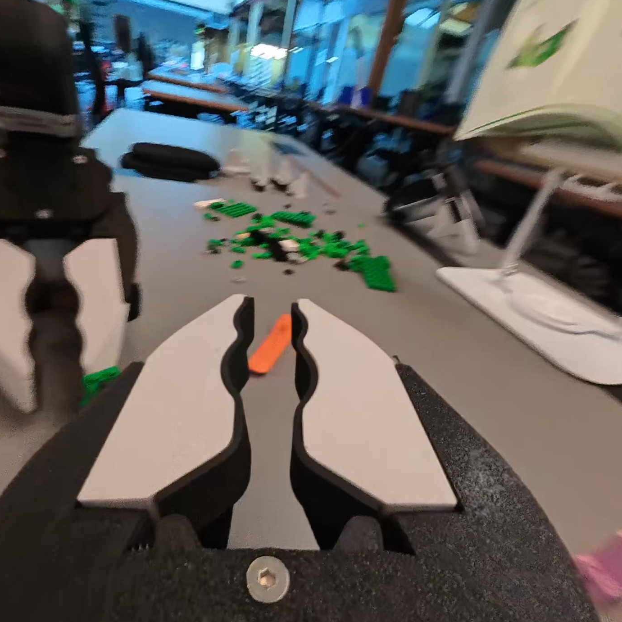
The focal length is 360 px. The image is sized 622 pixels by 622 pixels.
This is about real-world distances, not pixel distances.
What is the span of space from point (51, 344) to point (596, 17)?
51.3 centimetres

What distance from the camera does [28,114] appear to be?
166 millimetres

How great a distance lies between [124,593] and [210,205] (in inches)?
20.91

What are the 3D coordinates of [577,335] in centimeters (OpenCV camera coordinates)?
(27.9, 2.9, 42.3)

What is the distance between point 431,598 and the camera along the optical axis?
48mm

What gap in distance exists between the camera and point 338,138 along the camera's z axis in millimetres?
4462

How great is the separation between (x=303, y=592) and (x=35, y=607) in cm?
3.4

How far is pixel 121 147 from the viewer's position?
853 millimetres

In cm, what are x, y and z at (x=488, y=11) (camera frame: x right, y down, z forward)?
(216.4, -376.7, 510.2)

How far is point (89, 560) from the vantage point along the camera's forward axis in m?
0.049

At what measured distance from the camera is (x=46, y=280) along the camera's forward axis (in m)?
0.218

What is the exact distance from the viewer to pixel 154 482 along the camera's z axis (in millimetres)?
61

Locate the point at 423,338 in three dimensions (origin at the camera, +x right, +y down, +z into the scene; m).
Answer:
(0.099, 0.027, 0.347)

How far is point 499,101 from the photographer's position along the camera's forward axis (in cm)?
39.9

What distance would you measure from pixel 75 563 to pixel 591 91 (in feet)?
1.464

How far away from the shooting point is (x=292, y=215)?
549 millimetres
